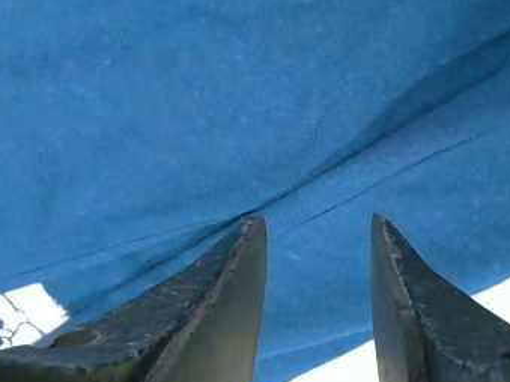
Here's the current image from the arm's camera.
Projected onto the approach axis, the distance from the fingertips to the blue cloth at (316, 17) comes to 9 cm.
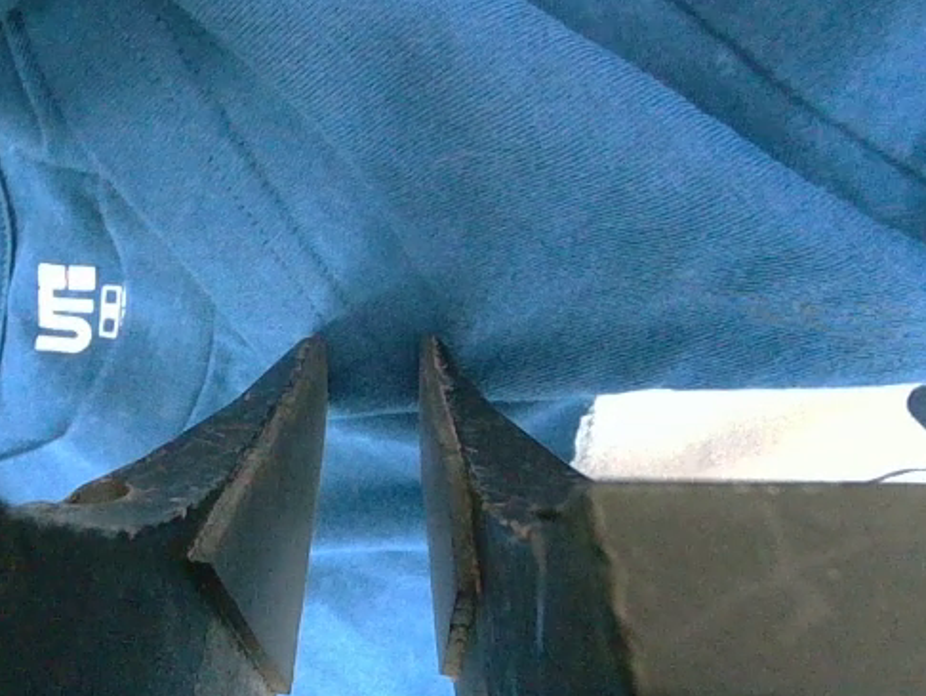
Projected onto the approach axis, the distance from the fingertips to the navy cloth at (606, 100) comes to 1 cm.
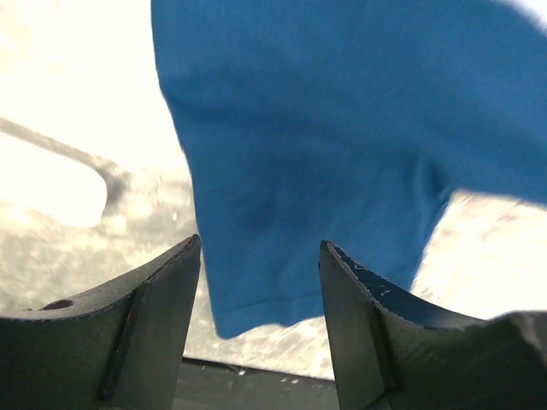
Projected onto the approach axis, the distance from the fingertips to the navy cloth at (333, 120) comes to 10 cm.
